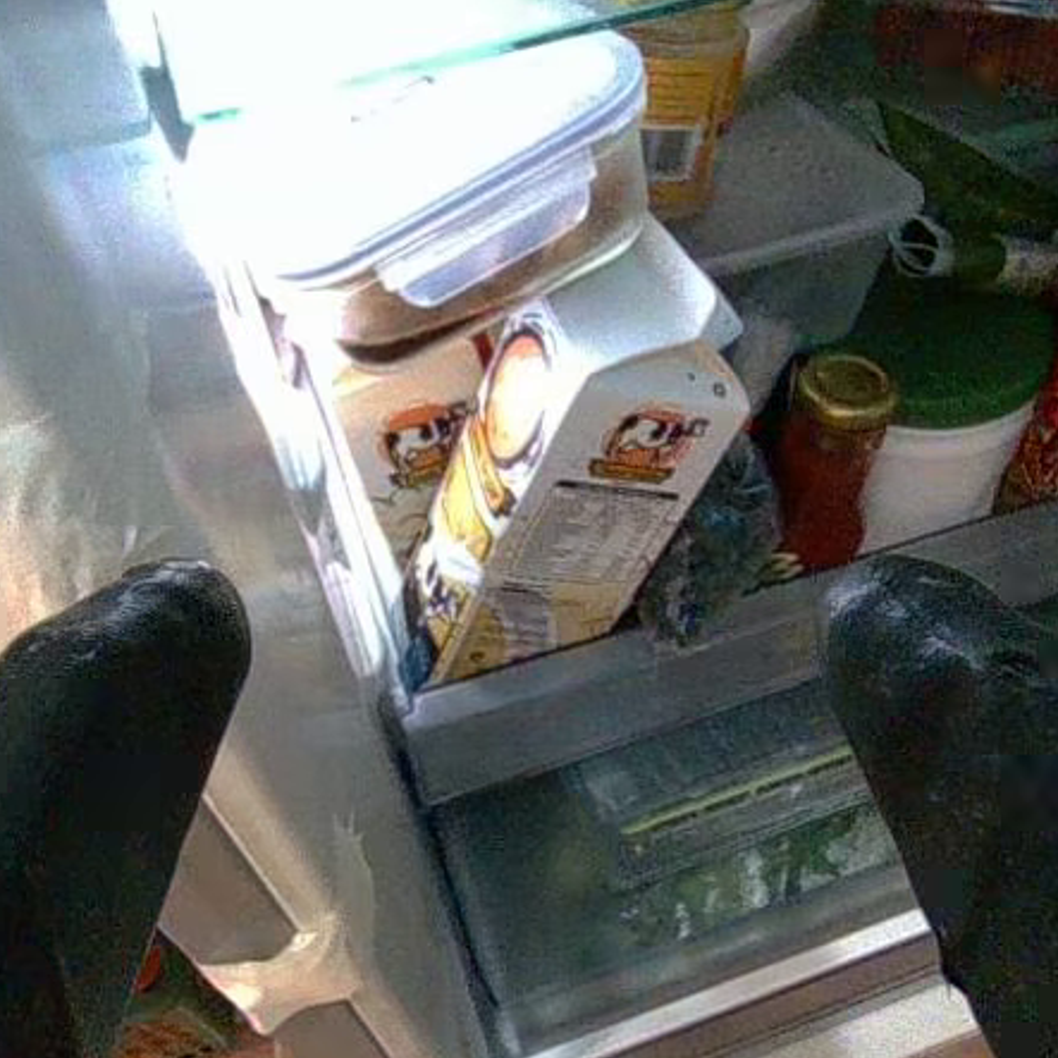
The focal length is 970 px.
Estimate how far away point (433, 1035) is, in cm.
30.3
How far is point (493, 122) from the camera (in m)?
0.275
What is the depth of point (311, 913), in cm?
19.4
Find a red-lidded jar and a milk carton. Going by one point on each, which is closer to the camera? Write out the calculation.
Red-lidded jar: at (844, 395), depth ~ 36.6 cm
Milk carton: at (612, 407), depth ~ 31.1 cm
Depths: 31.1 < 36.6
Closer to the camera: milk carton
